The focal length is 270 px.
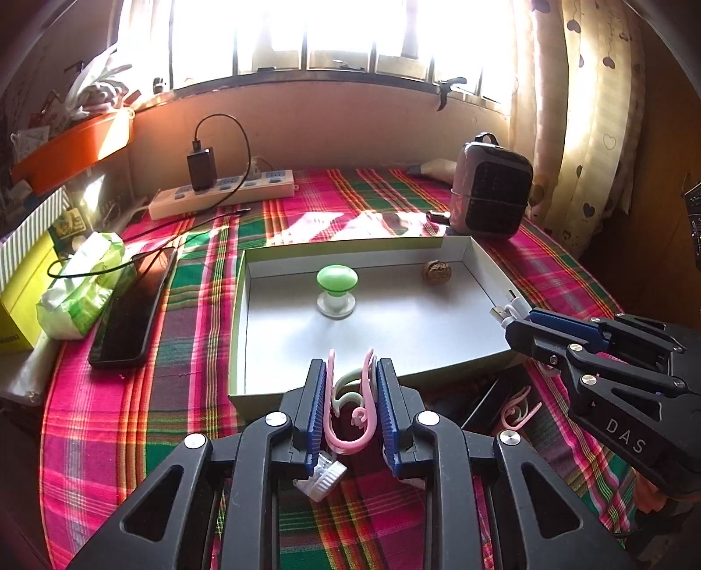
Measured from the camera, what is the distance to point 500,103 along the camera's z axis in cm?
48.2

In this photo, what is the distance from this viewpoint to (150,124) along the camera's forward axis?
0.347 m

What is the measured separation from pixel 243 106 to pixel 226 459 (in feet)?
1.860

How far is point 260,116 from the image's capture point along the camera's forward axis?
0.425 metres

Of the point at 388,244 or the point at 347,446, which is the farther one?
the point at 388,244

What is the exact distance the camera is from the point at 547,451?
0.139 meters

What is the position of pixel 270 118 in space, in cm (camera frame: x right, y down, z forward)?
(-15.9, -35.5, 43.2)

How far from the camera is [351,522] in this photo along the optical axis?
115 mm

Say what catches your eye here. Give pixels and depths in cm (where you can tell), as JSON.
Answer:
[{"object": "pink clip", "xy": [350, 420]}, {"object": "white box", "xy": [482, 364], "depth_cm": 16.8}, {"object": "tabletop", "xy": [131, 416], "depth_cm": 13.9}]

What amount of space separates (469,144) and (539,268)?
19.6cm

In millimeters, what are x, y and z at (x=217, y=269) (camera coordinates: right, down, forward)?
(-141, -30, 262)

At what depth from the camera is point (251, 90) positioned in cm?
38.3

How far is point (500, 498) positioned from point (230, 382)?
139mm

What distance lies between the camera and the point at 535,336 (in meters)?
0.119

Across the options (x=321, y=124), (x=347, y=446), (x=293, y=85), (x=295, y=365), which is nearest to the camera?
(x=347, y=446)

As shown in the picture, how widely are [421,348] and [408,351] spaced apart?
0.037ft

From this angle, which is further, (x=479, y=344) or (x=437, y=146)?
(x=437, y=146)

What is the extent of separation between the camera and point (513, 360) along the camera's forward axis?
182 mm
